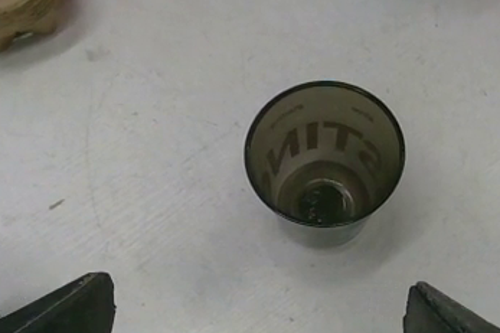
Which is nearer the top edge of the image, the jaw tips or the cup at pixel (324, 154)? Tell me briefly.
The cup at pixel (324, 154) is nearer the top of the image than the jaw tips.
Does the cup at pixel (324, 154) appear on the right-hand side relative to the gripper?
Yes
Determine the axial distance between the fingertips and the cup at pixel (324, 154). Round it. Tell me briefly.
20 centimetres from the fingertips.
